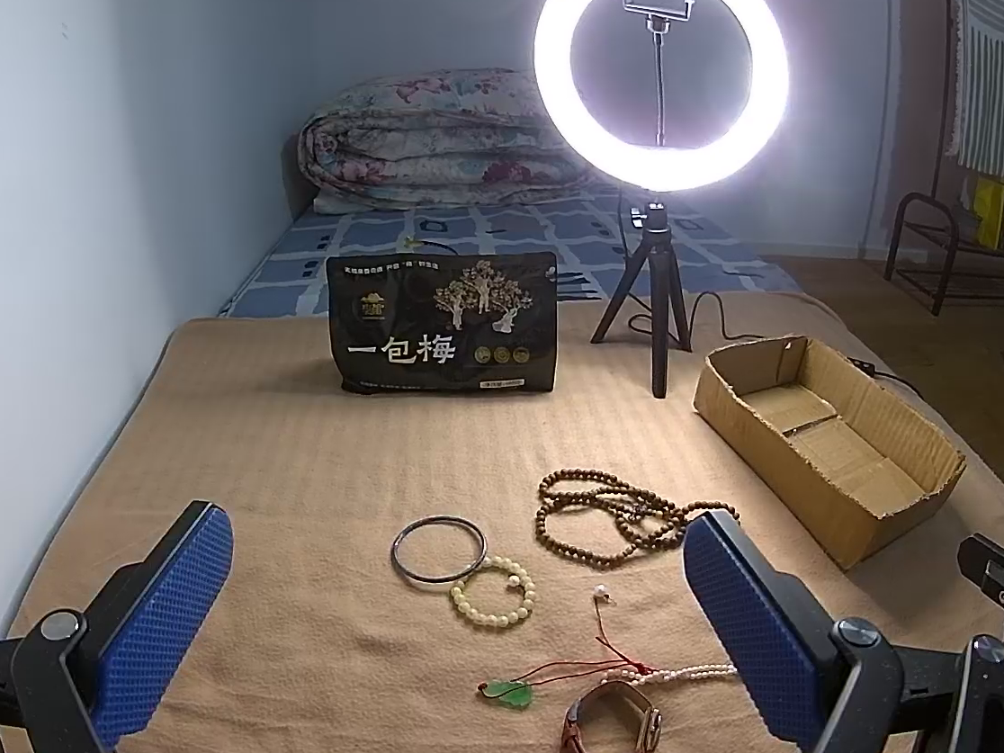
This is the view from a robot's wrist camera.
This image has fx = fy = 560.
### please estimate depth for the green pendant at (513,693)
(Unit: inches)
~11.7 in

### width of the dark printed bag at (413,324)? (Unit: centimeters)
~14.1 cm

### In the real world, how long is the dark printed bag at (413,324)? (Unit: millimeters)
~234 mm

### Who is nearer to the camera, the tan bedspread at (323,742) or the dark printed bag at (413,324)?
the tan bedspread

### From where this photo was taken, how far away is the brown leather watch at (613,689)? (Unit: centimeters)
~28.8 cm

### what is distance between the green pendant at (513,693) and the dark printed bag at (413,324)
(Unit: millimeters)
~373 mm

